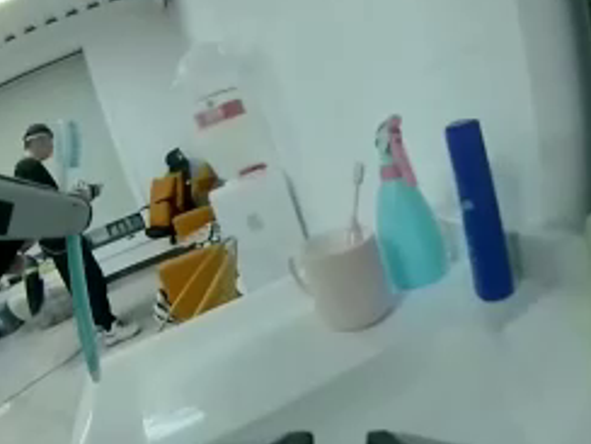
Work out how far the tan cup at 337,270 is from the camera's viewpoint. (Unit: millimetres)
around 358 millimetres
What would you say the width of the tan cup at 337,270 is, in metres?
around 0.084 metres
